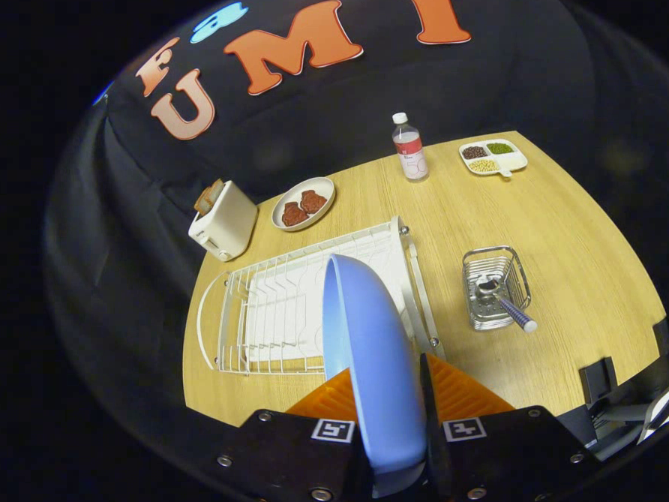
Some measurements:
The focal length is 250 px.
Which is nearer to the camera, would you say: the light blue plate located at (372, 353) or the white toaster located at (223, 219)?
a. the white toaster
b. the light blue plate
b

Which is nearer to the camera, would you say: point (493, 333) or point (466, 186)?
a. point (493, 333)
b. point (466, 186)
a

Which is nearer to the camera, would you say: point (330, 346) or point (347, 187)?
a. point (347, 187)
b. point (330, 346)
b

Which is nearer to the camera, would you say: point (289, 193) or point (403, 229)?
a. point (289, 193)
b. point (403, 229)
b

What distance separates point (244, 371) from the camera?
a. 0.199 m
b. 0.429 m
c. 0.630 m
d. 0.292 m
b

